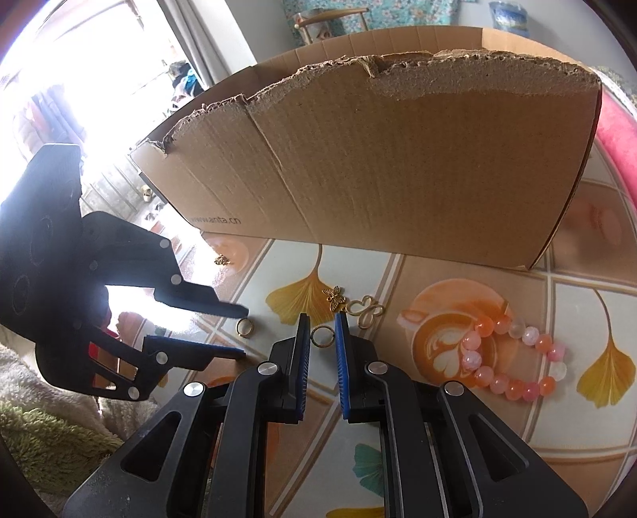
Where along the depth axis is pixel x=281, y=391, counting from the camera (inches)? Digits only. 2.8
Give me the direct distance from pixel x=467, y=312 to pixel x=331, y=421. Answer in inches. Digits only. 3.4
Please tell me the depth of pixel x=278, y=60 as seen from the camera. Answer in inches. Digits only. 9.2
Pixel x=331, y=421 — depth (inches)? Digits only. 3.9
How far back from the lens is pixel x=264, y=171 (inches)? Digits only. 4.6
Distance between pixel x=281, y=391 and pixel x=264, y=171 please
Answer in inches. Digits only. 4.0
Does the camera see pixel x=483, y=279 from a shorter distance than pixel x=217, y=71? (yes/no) Yes.
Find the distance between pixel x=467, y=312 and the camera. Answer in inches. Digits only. 4.3
